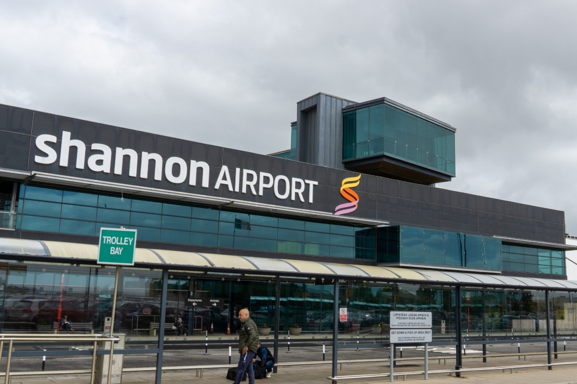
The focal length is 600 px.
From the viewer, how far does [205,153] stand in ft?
89.4

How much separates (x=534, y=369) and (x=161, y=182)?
16.2 m

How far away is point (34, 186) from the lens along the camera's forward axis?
23876mm

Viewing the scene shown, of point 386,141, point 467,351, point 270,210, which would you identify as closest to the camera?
point 467,351

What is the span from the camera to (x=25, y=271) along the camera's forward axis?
14309mm

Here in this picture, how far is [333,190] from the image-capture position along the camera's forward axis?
3154 centimetres

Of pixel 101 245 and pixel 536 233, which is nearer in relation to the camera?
pixel 101 245

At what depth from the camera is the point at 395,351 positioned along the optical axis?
1777 cm

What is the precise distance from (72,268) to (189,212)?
12244 mm

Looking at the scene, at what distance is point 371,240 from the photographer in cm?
3326

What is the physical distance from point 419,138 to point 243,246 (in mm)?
15816

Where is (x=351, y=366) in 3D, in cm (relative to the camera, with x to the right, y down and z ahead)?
(195, 538, 1827)

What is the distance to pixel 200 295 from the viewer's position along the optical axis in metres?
21.9

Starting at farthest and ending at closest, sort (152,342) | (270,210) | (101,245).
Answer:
(270,210) → (152,342) → (101,245)

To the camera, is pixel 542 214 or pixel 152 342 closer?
pixel 152 342

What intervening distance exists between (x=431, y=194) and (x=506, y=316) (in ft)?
47.9

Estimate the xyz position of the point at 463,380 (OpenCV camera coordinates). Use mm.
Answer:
(4608, 4990, 15475)

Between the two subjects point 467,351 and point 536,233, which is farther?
point 536,233

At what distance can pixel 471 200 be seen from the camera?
37697 mm

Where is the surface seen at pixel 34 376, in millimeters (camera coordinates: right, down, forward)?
(-4873, 3553, 11861)

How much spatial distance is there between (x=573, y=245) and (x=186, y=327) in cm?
3475

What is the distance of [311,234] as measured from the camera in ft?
102

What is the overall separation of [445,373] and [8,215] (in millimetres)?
16705
